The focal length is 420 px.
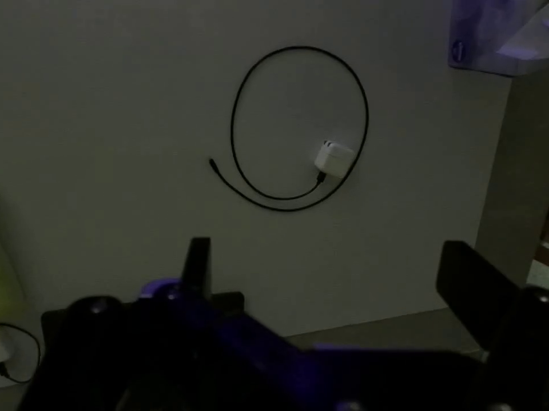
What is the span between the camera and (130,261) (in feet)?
2.049

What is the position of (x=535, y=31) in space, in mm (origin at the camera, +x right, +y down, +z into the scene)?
(302, -202, 505)

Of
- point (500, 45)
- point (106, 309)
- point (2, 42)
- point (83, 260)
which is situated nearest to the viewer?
point (106, 309)

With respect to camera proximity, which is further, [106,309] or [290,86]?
[290,86]

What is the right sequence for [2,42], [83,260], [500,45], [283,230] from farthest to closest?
1. [283,230]
2. [83,260]
3. [500,45]
4. [2,42]

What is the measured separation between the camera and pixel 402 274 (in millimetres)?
789

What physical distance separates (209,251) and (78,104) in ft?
1.510

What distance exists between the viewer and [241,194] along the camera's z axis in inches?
25.00

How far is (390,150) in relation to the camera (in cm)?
68.1

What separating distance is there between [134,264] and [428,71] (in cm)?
53.2

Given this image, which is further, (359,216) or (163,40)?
(359,216)

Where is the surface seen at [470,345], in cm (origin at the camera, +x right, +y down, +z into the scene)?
(42.0, 30.2, 92.5)

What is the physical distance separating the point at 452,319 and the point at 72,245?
29.00 inches

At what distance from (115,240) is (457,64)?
56.9cm

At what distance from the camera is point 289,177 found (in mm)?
647

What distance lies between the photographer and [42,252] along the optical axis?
581 millimetres

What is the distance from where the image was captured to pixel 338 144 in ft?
2.094

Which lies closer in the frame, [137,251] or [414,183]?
[137,251]

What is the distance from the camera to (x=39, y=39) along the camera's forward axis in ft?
1.590

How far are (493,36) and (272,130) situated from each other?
30.9cm

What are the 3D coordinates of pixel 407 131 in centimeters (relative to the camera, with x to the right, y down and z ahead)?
(20.9, -11.8, 67.6)

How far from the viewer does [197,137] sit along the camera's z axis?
1.915 ft

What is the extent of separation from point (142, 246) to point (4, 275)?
18.5cm
